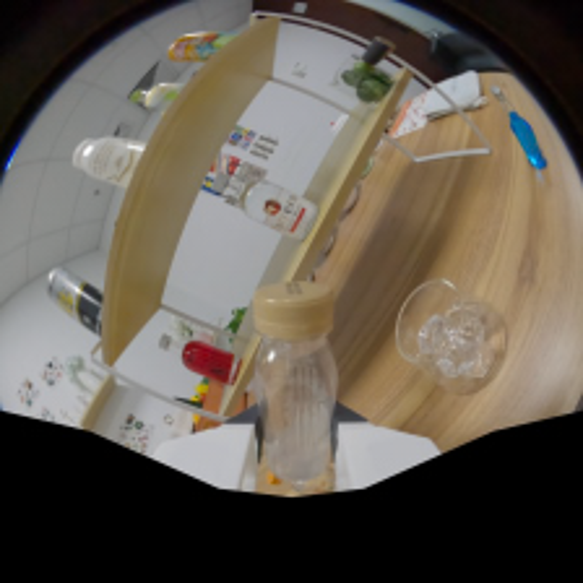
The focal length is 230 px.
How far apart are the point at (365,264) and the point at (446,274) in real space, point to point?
19.7 cm

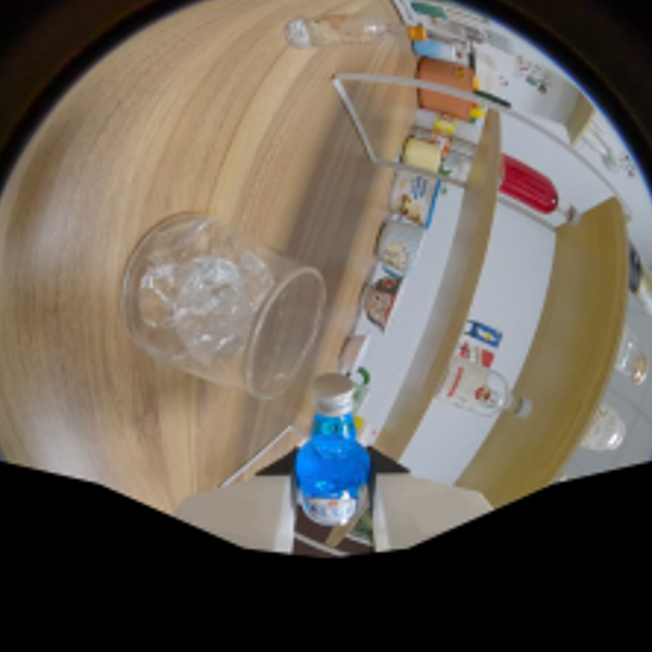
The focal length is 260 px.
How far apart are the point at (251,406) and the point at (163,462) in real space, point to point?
13.1 cm

